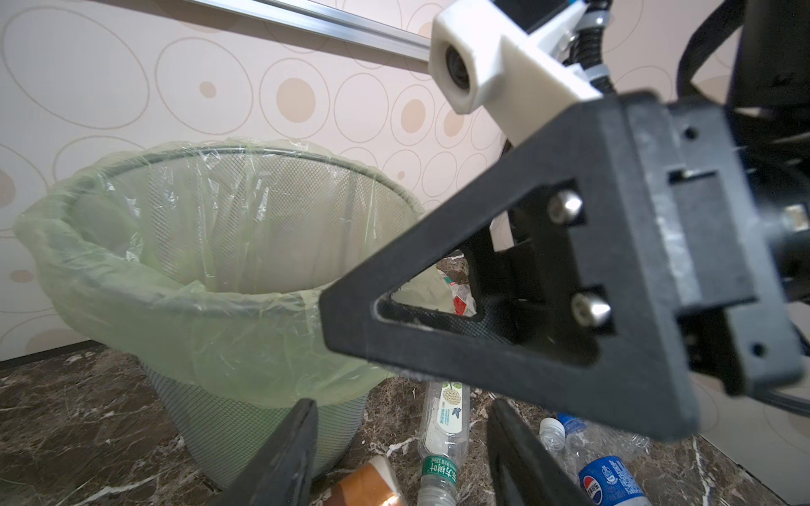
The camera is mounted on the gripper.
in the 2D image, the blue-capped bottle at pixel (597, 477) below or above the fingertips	below
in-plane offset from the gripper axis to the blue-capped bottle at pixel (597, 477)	24.2 centimeters to the right, then 29.5 centimeters down
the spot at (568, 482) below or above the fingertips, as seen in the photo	below
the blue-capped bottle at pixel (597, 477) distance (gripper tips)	40.3 centimeters
